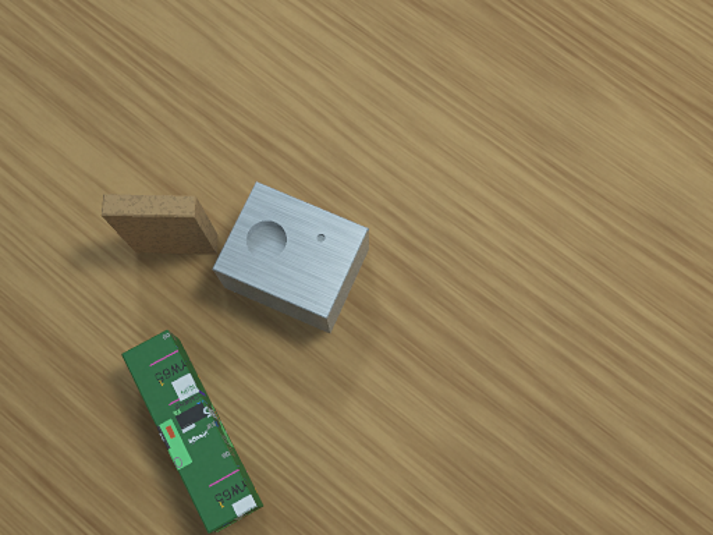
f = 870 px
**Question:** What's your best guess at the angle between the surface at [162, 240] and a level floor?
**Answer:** About 90 deg.

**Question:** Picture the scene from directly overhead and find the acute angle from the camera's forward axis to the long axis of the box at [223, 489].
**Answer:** About 26 deg.

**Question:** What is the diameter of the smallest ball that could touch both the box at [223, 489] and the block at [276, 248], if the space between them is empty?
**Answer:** About 4 cm.

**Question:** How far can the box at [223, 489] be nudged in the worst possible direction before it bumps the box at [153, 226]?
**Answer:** About 5 cm.

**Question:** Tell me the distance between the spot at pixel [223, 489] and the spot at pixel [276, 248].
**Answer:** About 12 cm.

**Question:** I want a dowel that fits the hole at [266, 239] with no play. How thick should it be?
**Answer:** About 2 cm.

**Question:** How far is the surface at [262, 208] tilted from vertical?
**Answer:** About 90 deg.

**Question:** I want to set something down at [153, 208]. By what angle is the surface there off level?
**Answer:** About 3 deg.

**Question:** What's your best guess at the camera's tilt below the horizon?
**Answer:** About 75 deg.

